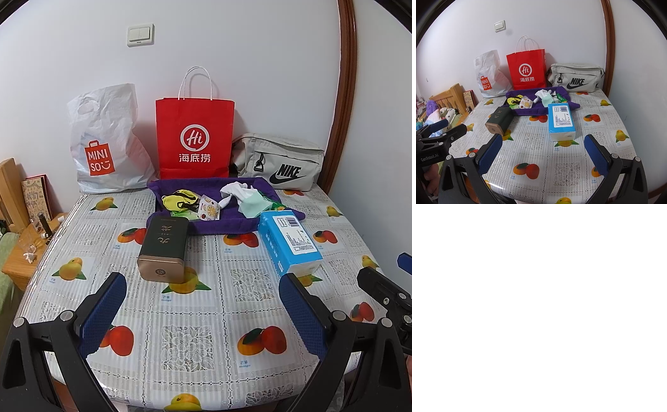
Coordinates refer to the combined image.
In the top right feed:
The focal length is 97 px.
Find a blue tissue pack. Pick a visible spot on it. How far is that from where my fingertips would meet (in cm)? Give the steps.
Where the fingertips would meet: pixel (544, 133), depth ≈ 12.9 cm
Blue tissue pack: pixel (561, 119), depth ≈ 34.2 cm
Ahead = object depth − fingertip depth = 34.2 − 12.9 = 21.3 cm
Right of the fingertips ≈ 6.2 cm
Down from the fingertips ≈ 0.9 cm
Straight-line distance = √(ahead² + right² + down²) = √(21.3² + 6.2² + 0.9²) = 22.2 cm
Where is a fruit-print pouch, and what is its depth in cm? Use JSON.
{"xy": [525, 103], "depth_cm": 48.4}
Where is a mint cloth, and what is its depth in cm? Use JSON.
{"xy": [547, 99], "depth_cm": 45.5}
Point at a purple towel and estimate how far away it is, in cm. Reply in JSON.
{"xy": [525, 110], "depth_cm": 44.4}
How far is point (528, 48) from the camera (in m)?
0.595
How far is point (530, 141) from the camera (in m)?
0.346
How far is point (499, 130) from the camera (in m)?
0.349
